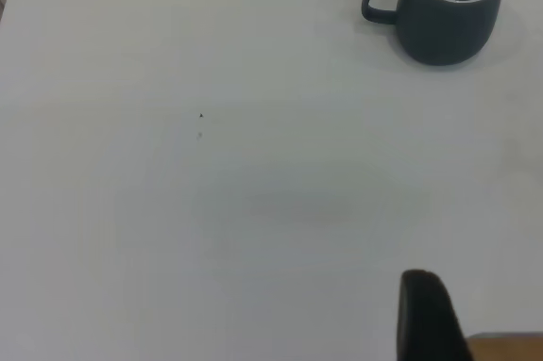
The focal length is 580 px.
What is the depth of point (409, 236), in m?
0.48
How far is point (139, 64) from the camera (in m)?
0.57
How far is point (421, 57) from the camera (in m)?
0.56
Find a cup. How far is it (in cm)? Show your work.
Location: (449, 7)
Endpoints: (362, 6), (500, 6)
Span in the image = 500 − 362 = 138 px
Real span ≈ 12.7 cm
Distance from the camera = focal length × real span / span in the image = 580 × 12.7 / 138 = 53.4 cm
